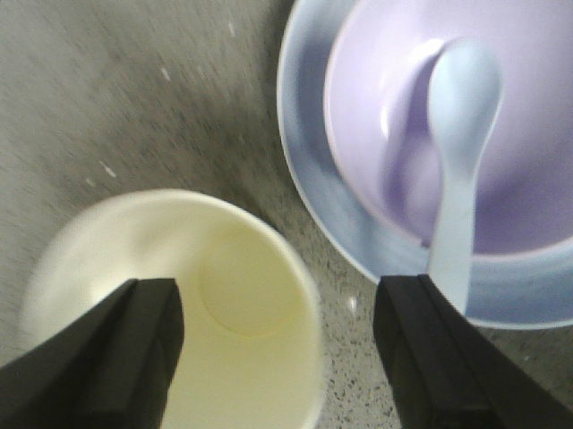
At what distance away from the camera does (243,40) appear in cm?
26.2

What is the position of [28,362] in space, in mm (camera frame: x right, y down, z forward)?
(-41, 27, 73)

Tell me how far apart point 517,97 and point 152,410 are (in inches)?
8.40

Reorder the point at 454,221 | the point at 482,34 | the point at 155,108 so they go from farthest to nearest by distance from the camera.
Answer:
1. the point at 155,108
2. the point at 482,34
3. the point at 454,221

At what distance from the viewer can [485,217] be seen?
0.669ft

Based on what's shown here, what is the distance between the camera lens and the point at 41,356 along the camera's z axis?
74mm

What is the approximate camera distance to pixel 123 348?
0.275ft

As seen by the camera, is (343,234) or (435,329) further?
(343,234)

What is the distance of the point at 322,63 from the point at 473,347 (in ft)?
0.567

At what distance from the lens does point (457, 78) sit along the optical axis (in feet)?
0.743

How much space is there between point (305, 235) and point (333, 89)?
9.0 centimetres

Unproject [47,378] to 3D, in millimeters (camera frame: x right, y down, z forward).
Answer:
(-35, 28, 68)

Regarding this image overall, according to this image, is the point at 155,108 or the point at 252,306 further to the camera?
the point at 155,108

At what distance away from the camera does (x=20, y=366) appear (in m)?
0.072

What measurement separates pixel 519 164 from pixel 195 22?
19.5cm

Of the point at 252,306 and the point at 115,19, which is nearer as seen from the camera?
the point at 252,306

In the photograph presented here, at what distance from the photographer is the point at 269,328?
0.782 feet

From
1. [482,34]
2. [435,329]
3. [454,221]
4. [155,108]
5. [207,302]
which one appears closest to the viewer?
[435,329]

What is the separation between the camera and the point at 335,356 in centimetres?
24.8

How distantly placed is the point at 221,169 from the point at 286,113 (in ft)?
0.198

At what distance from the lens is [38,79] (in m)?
0.282

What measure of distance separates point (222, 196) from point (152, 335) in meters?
0.175

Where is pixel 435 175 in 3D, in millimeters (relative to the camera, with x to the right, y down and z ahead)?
(80, -10, 223)
